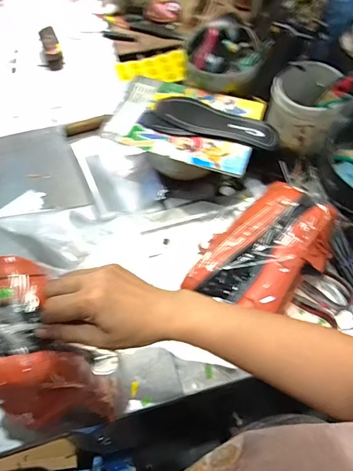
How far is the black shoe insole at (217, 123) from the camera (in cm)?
62.4
